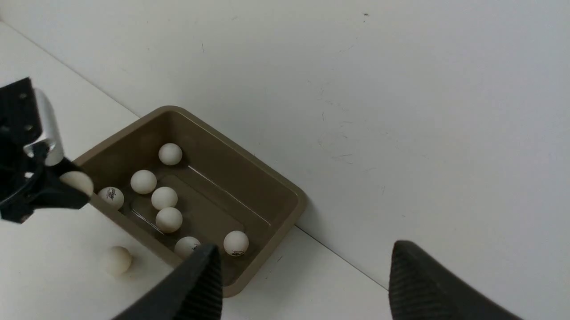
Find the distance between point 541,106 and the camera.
approximately 16.2 inches
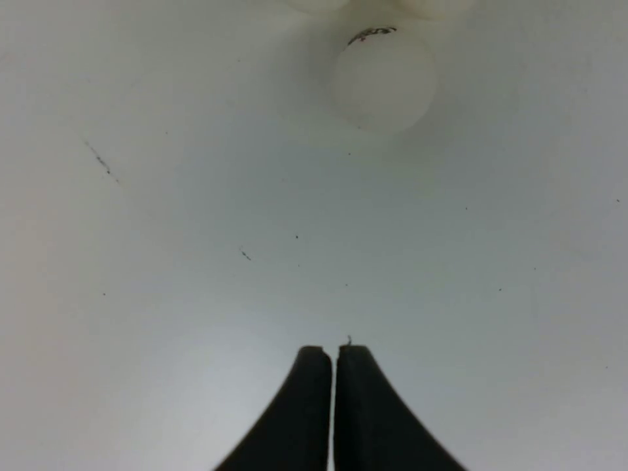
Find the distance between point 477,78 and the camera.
approximately 9.9 inches
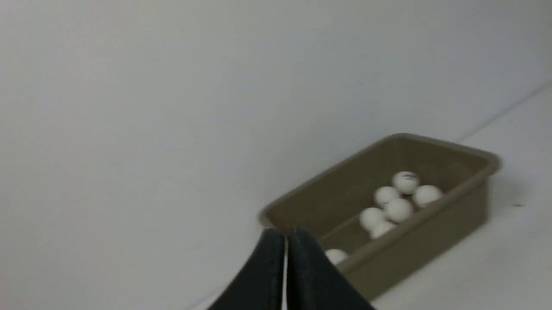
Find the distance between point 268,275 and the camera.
approximately 3.4 inches
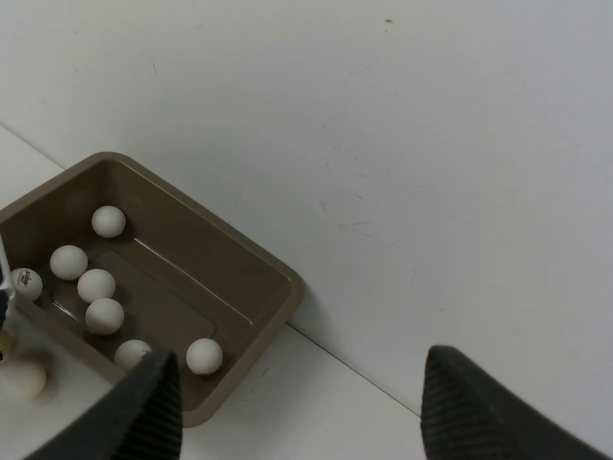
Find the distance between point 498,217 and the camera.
approximately 19.8 inches
